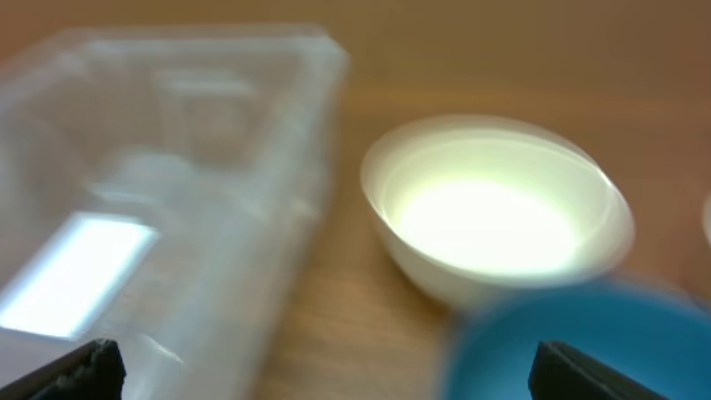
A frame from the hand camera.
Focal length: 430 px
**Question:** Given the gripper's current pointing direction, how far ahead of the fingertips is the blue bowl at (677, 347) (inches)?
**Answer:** about 4.0 inches

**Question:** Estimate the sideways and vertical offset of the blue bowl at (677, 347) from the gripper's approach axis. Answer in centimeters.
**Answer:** 18.6 centimeters to the right; 8.8 centimeters down

